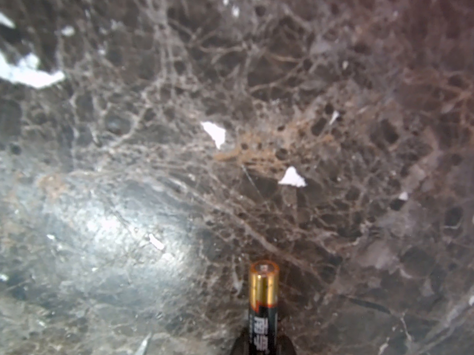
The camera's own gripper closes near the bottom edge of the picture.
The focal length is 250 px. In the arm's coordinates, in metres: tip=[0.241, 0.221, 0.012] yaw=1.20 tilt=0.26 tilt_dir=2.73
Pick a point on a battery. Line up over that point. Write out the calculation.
Battery: at (263, 301)
Where the gripper would land: (257, 351)
Offset right in the picture: about 0.002 m
Offset up in the picture: about 0.022 m
Picture right, in the arm's axes = (cos(yaw), sin(yaw)) = (cos(1.20), sin(1.20)) = (0.362, 0.932)
Picture up, in the arm's axes = (-sin(yaw), cos(yaw)) = (-0.932, 0.362)
Move = offset right * picture right + offset up * picture up = 0.002 * (0.362, 0.932) + 0.022 * (-0.932, 0.362) = (-0.020, 0.010) m
Target = tip + move = (0.241, 0.221) + (-0.020, 0.010) = (0.221, 0.231) m
Length of the move = sqrt((-0.020)^2 + 0.010^2) = 0.022 m
Lined up already (within 0.02 m)? 0.022 >= 0.02, so no
